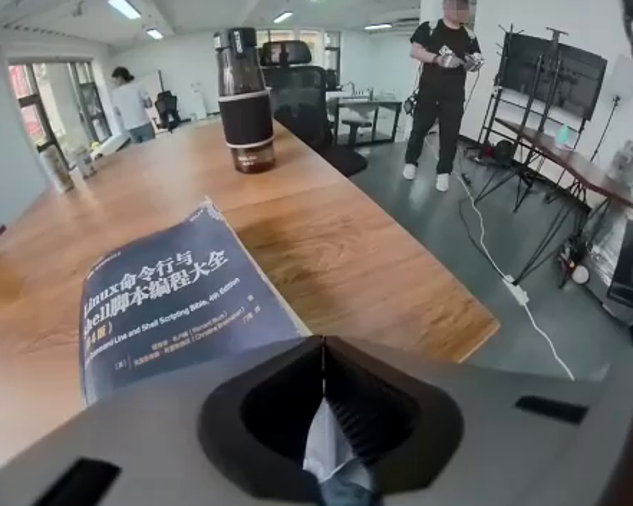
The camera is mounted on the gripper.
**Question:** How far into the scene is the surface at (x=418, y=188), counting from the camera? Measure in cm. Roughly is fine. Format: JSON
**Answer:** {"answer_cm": 185}

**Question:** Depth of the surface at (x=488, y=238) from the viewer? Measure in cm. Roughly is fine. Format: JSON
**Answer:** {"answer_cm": 135}

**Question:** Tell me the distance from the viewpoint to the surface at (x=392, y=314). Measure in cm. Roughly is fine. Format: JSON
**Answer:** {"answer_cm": 19}

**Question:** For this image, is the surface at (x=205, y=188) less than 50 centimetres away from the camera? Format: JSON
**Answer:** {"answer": true}

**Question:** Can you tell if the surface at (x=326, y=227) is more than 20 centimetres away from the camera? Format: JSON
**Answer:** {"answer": true}

